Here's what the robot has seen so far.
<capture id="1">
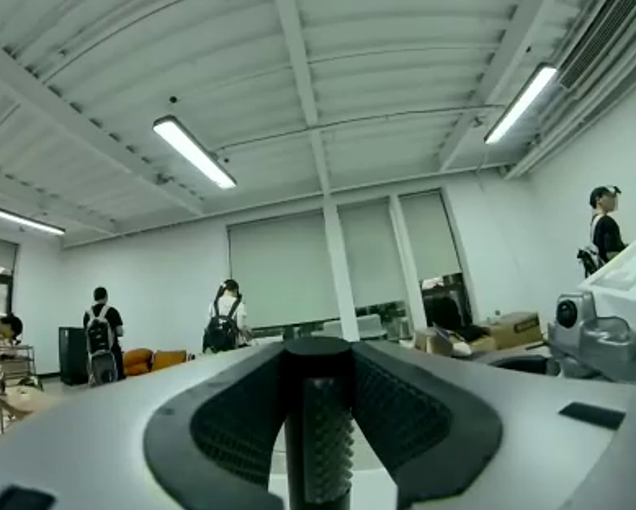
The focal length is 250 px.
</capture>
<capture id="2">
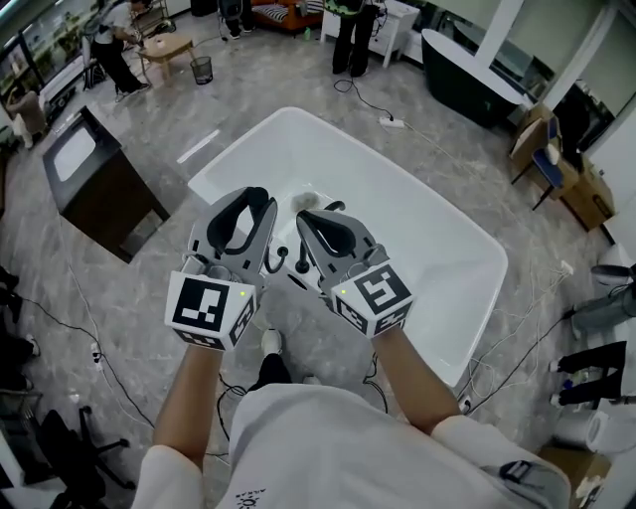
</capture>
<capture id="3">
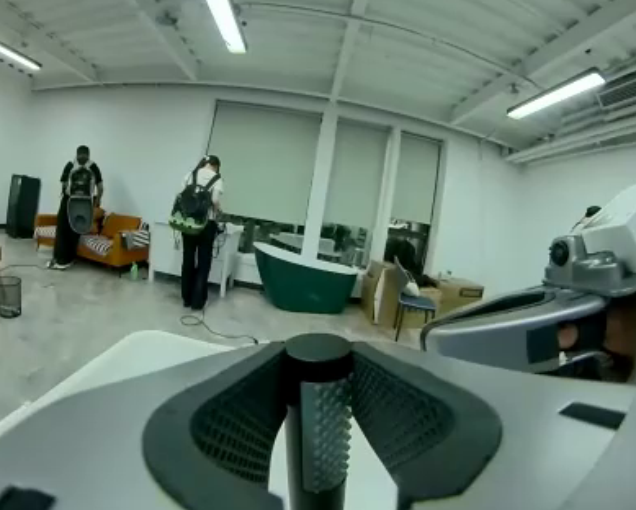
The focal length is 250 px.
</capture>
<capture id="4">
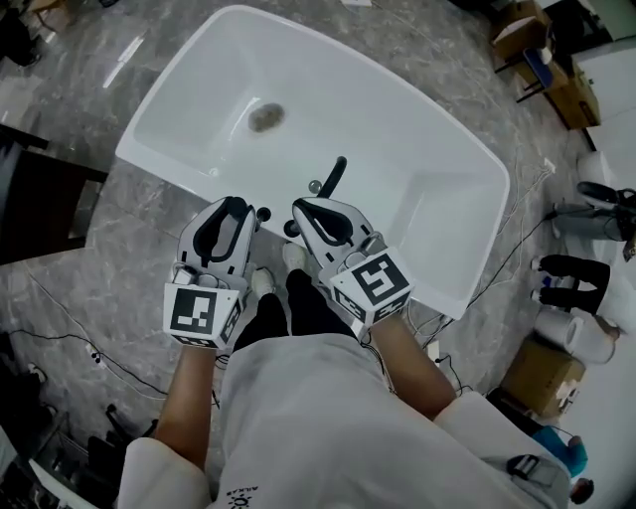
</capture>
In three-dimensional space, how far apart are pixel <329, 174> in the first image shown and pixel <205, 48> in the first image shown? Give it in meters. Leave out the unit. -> 2.28
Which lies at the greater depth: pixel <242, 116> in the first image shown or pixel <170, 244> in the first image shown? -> pixel <170, 244> in the first image shown
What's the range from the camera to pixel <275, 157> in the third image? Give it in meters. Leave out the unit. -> 3.11
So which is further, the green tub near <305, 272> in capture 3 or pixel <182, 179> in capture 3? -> pixel <182, 179> in capture 3
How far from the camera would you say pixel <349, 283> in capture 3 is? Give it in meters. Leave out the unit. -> 2.76
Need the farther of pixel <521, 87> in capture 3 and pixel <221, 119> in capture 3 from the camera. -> pixel <221, 119> in capture 3
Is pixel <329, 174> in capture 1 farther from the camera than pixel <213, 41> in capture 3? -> Yes
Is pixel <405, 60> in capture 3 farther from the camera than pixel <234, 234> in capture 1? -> No
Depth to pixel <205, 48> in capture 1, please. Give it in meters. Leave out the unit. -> 1.17
